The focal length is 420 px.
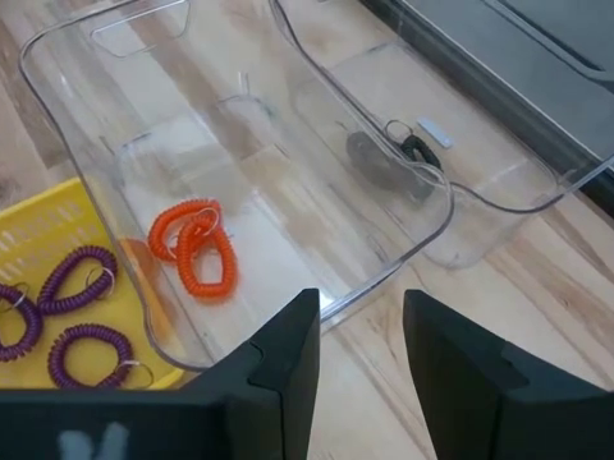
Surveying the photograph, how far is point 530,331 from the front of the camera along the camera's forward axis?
28.8cm

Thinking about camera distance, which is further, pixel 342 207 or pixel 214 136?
pixel 214 136

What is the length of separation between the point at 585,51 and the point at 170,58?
1878 millimetres

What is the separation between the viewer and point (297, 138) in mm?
367

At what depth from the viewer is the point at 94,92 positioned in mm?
392

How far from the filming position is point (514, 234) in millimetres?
324

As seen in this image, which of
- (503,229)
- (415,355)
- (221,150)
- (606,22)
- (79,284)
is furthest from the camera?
(606,22)

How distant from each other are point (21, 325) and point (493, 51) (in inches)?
18.15

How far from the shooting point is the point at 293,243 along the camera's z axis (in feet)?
1.050

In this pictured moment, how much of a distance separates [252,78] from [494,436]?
39.2 cm

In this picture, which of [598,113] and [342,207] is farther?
[598,113]

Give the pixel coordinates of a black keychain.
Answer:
(408,151)

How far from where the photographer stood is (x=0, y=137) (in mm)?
366

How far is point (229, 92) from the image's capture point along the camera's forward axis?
1.286 feet

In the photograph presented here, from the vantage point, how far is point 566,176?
337mm

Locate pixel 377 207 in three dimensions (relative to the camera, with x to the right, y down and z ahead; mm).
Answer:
(58, -18, 335)

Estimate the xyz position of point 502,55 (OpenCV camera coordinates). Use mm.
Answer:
(192, -172, 400)

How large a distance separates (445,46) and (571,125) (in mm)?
138
